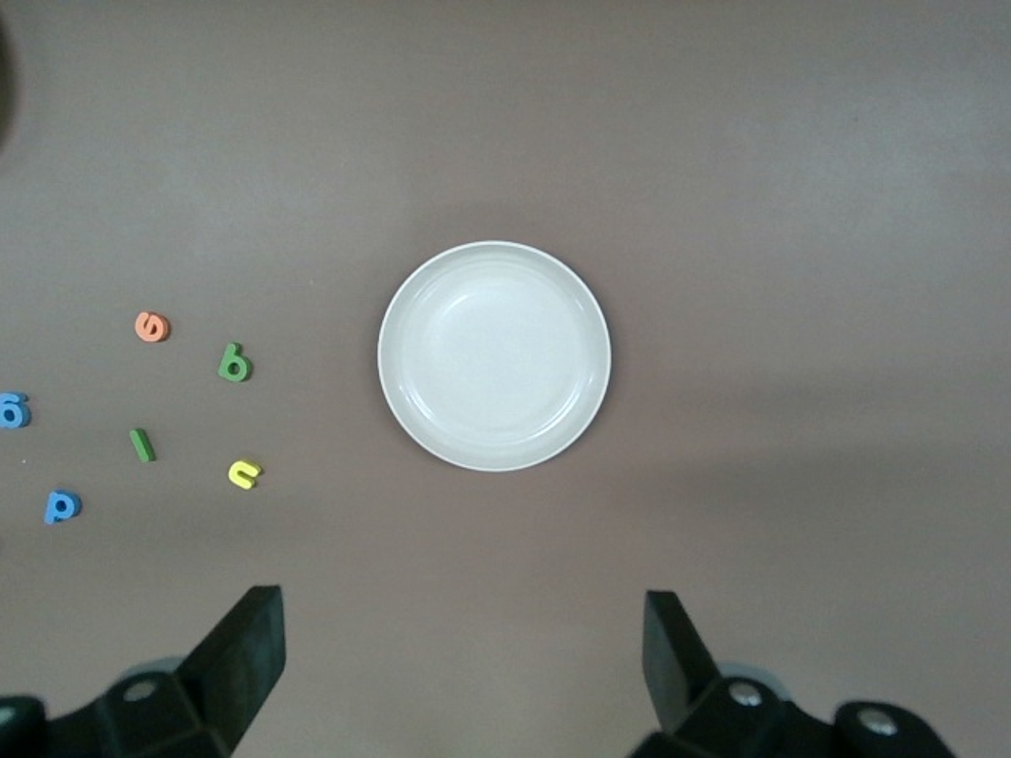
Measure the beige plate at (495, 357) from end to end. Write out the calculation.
Physical size ≈ 20.0 cm
Edge pixels: (378, 356), (612, 356)
Size in pixels = 612 − 378 = 234 px
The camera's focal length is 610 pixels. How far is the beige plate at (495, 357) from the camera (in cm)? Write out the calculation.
Depth = focal length × physical size ÷ size in pixels = 610 × 20.0 ÷ 234 = 52.1 cm
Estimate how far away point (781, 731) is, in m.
0.097
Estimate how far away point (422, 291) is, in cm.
52.4
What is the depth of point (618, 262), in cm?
52.9
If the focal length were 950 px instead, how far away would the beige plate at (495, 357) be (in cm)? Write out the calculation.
Depth = focal length × physical size ÷ size in pixels = 950 × 20.0 ÷ 234 = 81.2 cm
